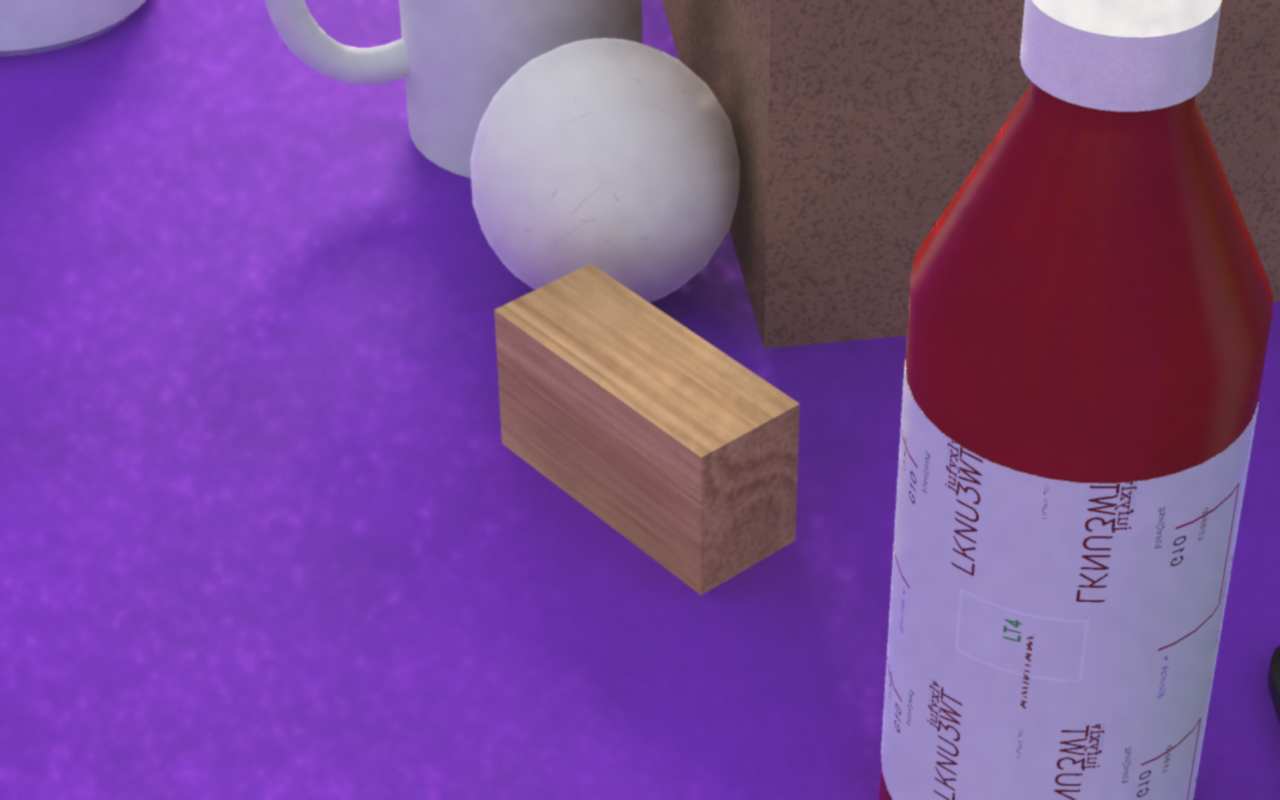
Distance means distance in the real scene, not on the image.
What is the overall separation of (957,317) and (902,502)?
0.161 ft

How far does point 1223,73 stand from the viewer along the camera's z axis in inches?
24.13

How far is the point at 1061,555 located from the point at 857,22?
0.192 meters

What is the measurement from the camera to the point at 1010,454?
42.8 centimetres

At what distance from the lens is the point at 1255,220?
0.640 m

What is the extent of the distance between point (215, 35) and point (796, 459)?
0.928 ft

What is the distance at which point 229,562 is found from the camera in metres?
0.582

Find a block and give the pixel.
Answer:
(648,426)

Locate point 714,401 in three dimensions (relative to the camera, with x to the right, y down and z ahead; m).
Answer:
(0.016, 0.000, 0.563)

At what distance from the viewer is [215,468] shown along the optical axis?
60.9cm

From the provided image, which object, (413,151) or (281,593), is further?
(413,151)

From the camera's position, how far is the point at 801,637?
0.560 meters

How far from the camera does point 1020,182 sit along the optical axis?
0.416 metres

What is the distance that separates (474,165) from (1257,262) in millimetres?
251

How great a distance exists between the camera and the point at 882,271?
634mm

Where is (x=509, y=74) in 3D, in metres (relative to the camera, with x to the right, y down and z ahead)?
(-0.034, -0.085, 0.684)

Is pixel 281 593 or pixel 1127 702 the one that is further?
pixel 281 593

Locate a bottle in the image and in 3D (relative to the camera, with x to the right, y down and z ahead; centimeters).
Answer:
[1075, 429], at (7.0, 0.5, 42.1)

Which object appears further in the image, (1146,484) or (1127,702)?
(1127,702)
